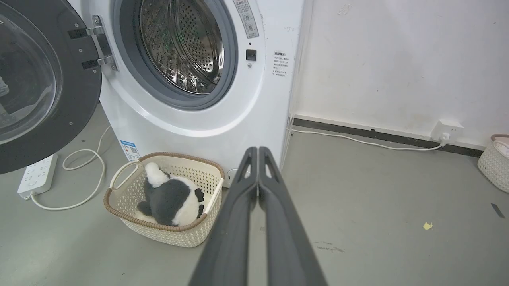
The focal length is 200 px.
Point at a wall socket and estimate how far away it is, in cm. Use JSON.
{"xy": [447, 129], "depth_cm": 82.1}
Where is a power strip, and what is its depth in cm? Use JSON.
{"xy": [37, 176], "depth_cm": 71.6}
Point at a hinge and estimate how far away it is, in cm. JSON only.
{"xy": [98, 31], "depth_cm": 48.0}
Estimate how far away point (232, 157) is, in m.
0.585
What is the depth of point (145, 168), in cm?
60.7
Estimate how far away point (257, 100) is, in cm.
45.2
